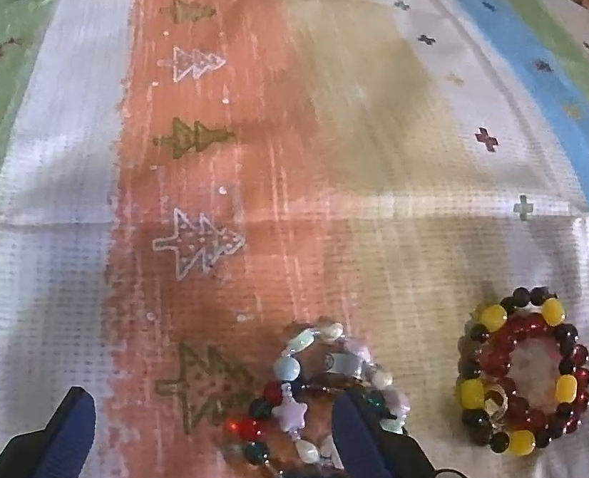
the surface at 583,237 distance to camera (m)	0.249
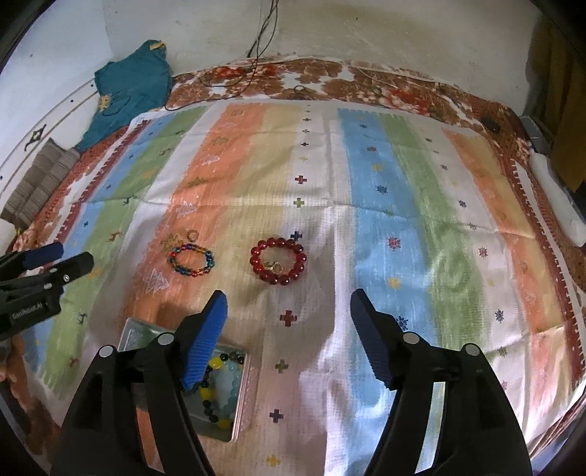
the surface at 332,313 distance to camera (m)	0.248
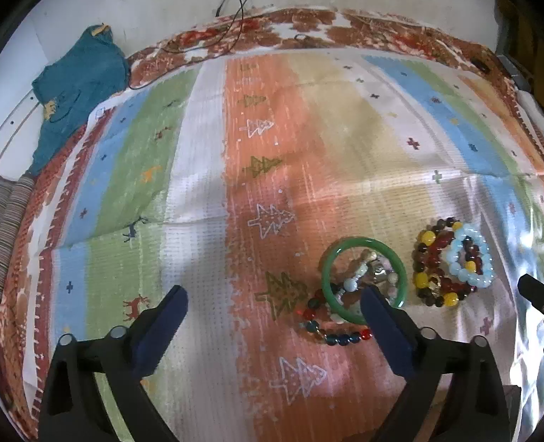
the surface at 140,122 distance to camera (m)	0.311
